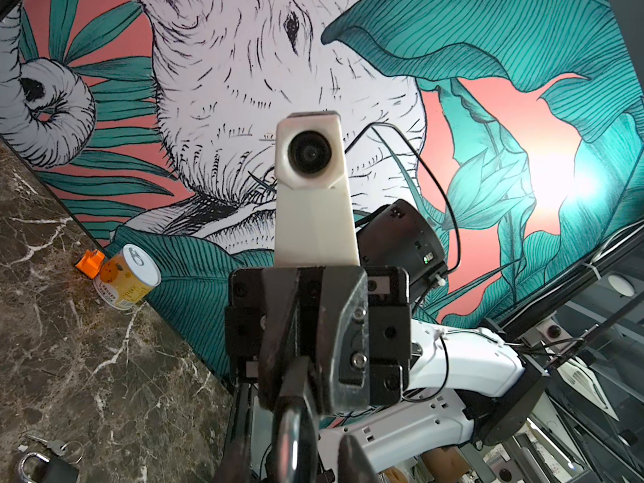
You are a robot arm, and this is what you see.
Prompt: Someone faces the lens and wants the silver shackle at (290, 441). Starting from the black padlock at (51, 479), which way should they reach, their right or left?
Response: left

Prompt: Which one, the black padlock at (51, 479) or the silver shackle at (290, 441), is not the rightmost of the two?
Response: the black padlock

